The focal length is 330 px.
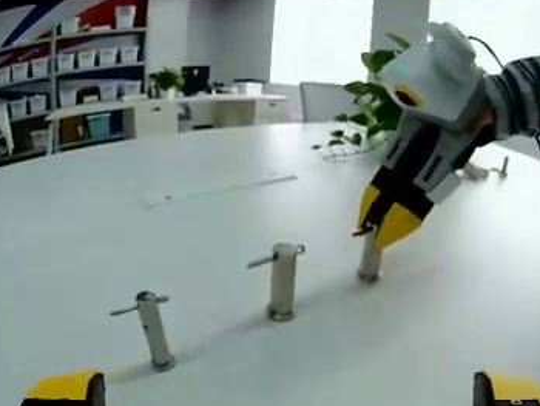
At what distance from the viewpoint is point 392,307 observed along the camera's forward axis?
0.909 feet

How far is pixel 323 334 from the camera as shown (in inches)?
9.70

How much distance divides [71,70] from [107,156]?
460.6 cm

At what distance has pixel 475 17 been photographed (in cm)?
192.4

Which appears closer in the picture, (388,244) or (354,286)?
(388,244)

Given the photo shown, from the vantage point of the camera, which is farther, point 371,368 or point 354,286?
point 354,286

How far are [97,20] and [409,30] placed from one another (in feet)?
15.677

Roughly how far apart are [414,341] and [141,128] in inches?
112.03

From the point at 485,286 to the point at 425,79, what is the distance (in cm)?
24.6

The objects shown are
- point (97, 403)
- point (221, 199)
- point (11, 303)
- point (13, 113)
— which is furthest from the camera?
point (13, 113)

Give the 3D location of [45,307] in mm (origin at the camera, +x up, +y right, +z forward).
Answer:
(-94, -216, 246)

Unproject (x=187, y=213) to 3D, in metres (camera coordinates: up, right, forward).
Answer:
(-0.014, -0.119, 0.459)

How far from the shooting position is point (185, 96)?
3490mm

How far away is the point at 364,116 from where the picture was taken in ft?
2.643

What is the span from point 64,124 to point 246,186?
4718mm

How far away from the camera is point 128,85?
4.637 meters

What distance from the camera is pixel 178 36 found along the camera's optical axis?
496.8 cm

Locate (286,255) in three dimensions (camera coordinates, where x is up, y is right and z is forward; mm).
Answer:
(-39, 12, 239)

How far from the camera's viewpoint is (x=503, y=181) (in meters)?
0.790

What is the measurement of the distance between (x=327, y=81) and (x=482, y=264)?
3.621 m

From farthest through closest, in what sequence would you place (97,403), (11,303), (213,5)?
(213,5), (11,303), (97,403)

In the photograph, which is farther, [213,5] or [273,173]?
[213,5]

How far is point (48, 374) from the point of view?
0.586 ft
